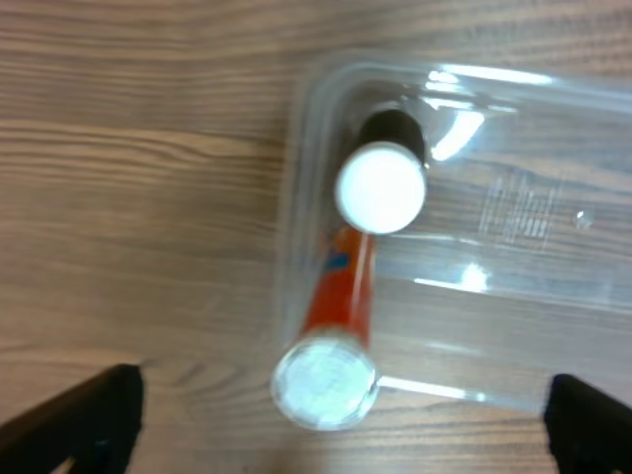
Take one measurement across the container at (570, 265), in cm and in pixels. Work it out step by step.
Real size ~ 21.5 cm
Opposite edges: (511, 406), (551, 75)
Apparent size = sqrt((551 - 511)**2 + (406 - 75)**2) = 333 px
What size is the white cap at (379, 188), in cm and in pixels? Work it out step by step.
Real size ~ 3.1 cm
Opposite edges: (379, 141), (379, 233)
Apparent size = 233 - 141 = 92 px
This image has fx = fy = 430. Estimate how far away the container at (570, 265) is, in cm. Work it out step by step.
Depth = focal length * real size / apparent size = 430 * 21.5 / 333 = 27.8 cm
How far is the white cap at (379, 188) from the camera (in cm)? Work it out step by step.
Depth = focal length * real size / apparent size = 430 * 3.1 / 92 = 14.5 cm
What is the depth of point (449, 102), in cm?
24.0
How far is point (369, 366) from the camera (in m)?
0.135
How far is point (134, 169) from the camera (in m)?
0.267
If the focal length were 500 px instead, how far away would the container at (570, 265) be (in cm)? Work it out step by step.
Depth = focal length * real size / apparent size = 500 * 21.5 / 333 = 32.3 cm
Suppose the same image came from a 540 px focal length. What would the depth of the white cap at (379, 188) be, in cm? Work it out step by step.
Depth = focal length * real size / apparent size = 540 * 3.1 / 92 = 18.2 cm
